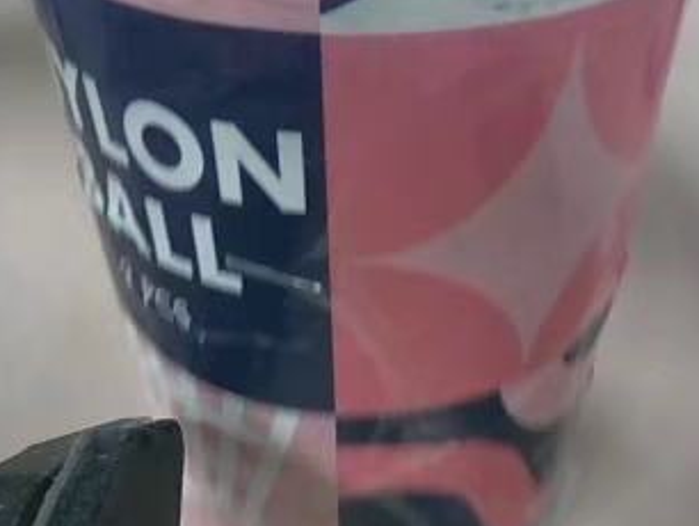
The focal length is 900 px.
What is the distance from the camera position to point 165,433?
0.308ft

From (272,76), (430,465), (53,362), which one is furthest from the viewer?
(53,362)

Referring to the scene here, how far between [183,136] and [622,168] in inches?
1.56

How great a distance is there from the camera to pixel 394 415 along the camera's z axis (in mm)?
89

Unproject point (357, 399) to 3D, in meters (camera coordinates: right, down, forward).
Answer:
(0.001, 0.014, 0.087)

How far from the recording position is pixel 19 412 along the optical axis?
15.7cm

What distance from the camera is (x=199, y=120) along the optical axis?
0.232 feet

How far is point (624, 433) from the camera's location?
0.148 metres

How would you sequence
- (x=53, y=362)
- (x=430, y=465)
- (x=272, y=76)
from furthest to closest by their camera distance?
(x=53, y=362), (x=430, y=465), (x=272, y=76)

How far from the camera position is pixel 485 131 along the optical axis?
0.070 m

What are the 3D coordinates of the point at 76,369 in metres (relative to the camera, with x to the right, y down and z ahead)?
(-0.050, 0.020, 0.165)

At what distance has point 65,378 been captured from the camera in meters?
0.163

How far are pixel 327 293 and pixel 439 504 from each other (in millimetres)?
34

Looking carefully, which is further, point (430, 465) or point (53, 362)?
point (53, 362)

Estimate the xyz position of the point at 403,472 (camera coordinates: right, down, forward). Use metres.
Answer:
(0.006, 0.023, 0.094)

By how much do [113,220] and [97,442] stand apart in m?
0.021

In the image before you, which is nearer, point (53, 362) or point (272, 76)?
point (272, 76)

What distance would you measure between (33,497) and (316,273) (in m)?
0.029

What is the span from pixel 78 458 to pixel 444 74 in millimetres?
44

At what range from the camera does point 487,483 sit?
0.100 meters

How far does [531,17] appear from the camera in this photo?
0.066 m

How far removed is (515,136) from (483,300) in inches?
0.67
